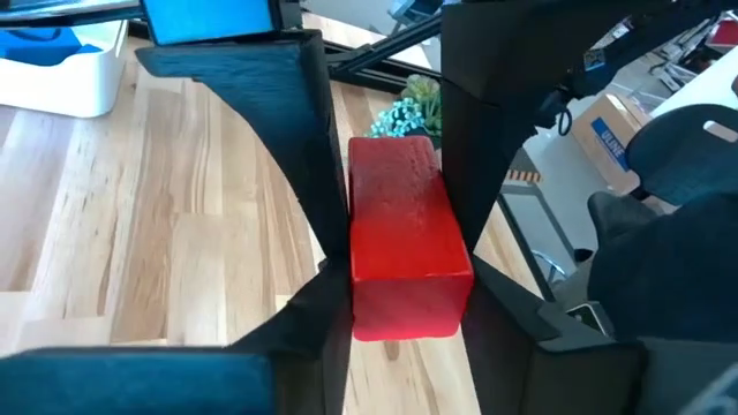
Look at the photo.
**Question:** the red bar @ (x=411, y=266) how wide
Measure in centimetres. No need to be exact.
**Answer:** around 3 centimetres

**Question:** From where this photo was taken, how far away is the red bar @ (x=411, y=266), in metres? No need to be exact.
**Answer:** around 0.09 metres

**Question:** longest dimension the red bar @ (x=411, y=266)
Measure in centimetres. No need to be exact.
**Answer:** around 6 centimetres

